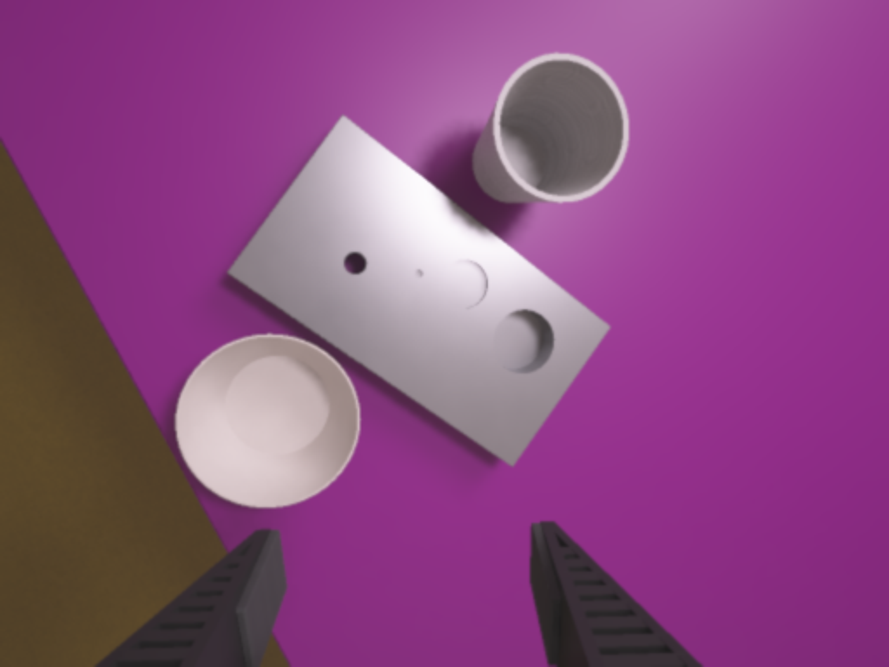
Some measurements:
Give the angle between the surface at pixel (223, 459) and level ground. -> 67°
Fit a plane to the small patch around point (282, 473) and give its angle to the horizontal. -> 67°
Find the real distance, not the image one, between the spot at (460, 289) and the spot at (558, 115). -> 12.0 centimetres
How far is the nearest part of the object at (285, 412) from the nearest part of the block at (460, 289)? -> 1.0 centimetres
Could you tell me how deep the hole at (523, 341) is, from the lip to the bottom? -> 2.0 centimetres
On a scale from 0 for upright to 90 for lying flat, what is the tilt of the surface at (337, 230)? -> 90°
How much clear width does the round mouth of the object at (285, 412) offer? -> 9.8 centimetres
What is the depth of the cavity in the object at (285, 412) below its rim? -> 4.2 centimetres
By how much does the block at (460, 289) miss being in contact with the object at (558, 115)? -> 2.1 centimetres
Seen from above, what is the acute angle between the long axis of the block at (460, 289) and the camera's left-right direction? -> 36°
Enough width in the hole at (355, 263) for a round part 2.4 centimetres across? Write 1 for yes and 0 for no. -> 0
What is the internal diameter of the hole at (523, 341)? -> 4.2 centimetres
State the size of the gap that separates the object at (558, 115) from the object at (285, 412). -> 13.8 centimetres
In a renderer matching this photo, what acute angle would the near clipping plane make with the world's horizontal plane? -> 13°
